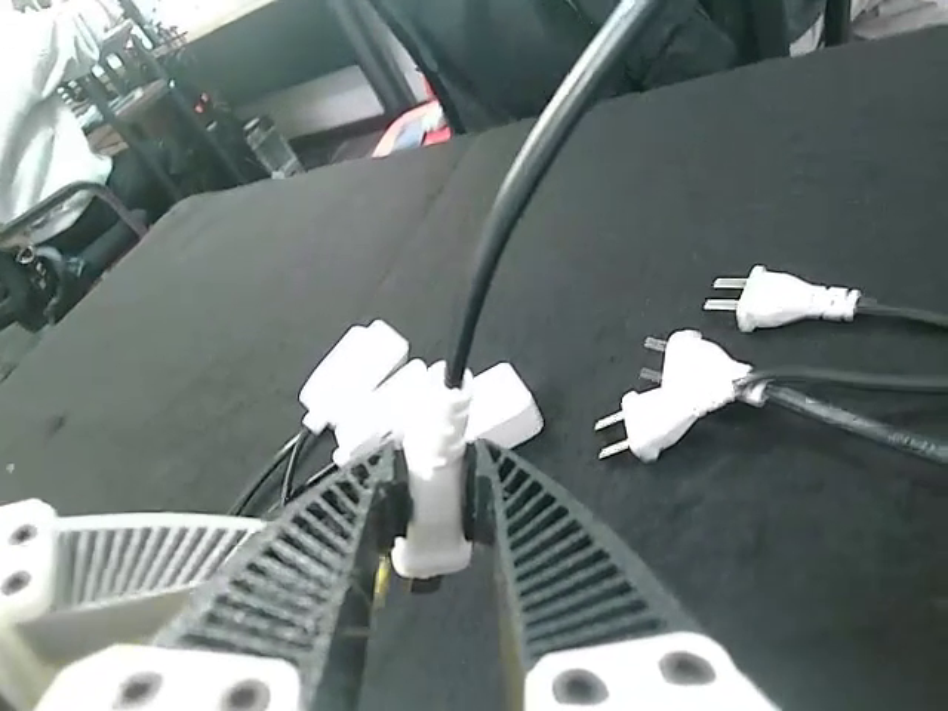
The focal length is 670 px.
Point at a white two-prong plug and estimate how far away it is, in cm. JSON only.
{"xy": [699, 376], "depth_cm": 22.2}
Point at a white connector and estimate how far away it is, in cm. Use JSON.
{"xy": [775, 299], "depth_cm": 25.2}
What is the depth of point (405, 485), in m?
0.120
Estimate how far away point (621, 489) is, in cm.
23.3
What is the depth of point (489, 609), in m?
0.226
